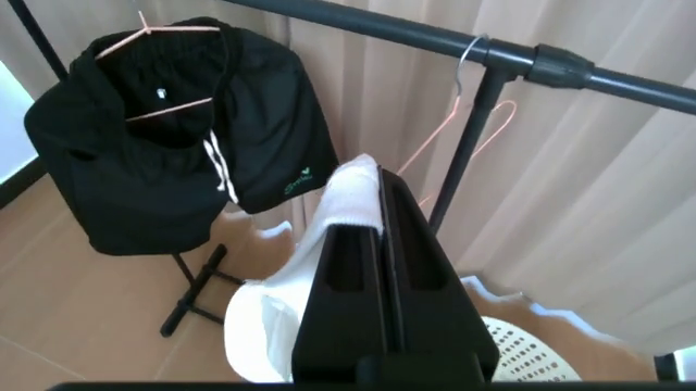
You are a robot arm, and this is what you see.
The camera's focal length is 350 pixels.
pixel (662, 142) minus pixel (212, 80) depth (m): 0.12
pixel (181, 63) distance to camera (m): 0.57
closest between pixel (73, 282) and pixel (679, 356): pixel (679, 356)
